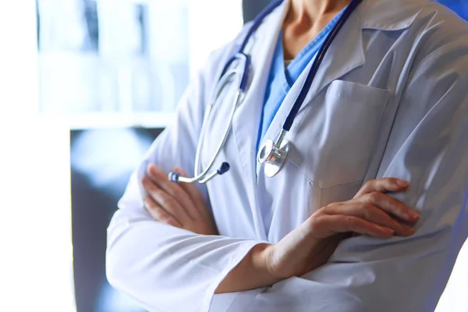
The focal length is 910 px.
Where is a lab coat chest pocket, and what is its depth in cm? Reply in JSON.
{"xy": [339, 133], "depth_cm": 99.7}
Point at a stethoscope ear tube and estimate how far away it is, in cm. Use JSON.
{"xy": [225, 135], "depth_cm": 110.5}
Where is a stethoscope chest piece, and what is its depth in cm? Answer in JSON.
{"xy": [273, 156], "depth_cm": 100.9}
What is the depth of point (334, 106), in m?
1.008
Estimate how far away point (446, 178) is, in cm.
92.9
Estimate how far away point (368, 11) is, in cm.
105.7
